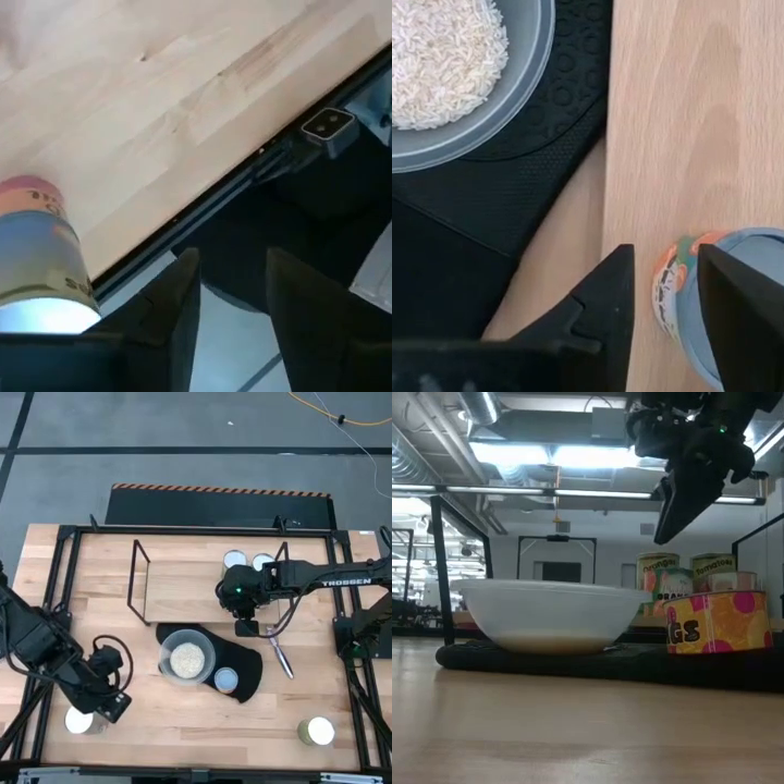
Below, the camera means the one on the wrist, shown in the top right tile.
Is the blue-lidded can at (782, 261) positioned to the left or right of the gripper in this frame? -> right
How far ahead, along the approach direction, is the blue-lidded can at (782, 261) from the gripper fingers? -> 33 mm
